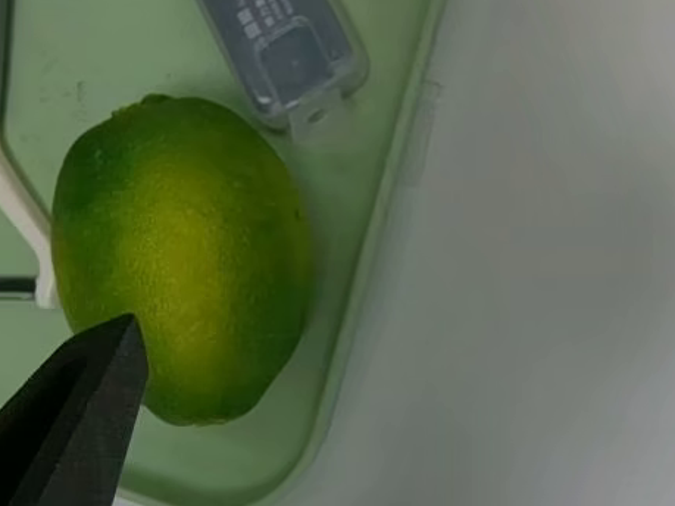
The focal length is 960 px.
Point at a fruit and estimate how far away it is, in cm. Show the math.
Position in the image: (177, 212)
Endpoints: (78, 140), (287, 358)
Apparent size = sqrt((287 - 78)^2 + (358 - 140)^2) = 302 px
Real size: about 7.4 cm
Depth = focal length * real size / apparent size = 960 * 7.4 / 302 = 23.5 cm
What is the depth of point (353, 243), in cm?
27.8
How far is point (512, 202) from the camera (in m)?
0.27
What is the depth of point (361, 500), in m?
0.28
